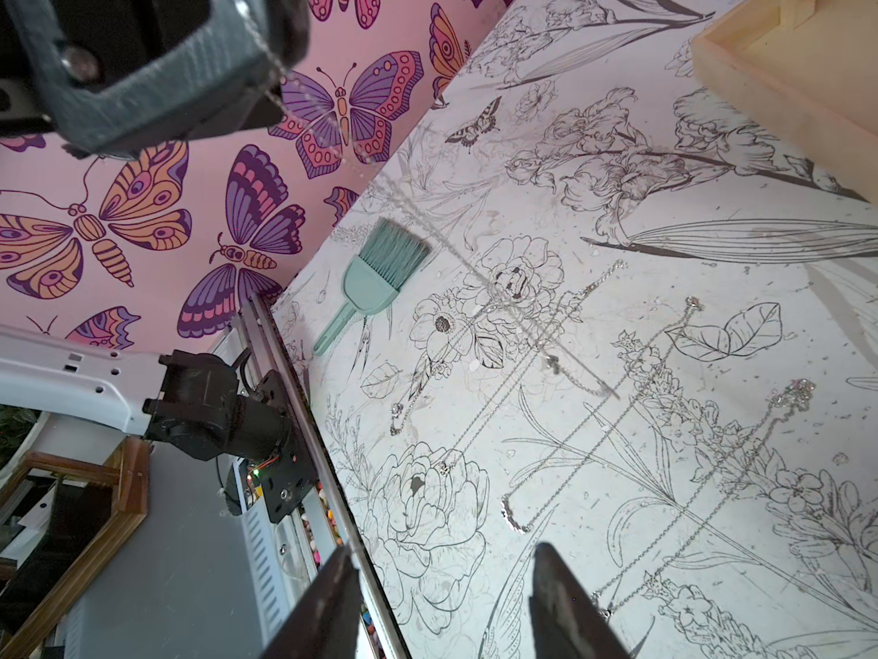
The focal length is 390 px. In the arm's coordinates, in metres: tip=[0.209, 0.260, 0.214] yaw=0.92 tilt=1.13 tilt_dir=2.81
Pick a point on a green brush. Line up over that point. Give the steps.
Green brush: at (390, 256)
Where the gripper would land: (628, 598)
Gap right in the image ≈ -0.202 m
Gap up in the image ≈ 0.351 m
Image right, in the arm's axes = (cos(yaw), sin(yaw)) = (cos(0.92), sin(0.92)) = (0.606, 0.796)
Image up, in the arm's axes = (-sin(yaw), cos(yaw)) = (-0.796, 0.606)
Move = gap right · image right + gap up · image up = -0.202 · (0.606, 0.796) + 0.351 · (-0.796, 0.606) = (-0.402, 0.052) m
New position = tip + move = (0.209, 0.260) + (-0.402, 0.052) = (-0.193, 0.312) m
Distance to move = √((-0.402)² + 0.052²) = 0.405 m
Already lined up (within 0.02 m)? 0.405 ≥ 0.02, so no
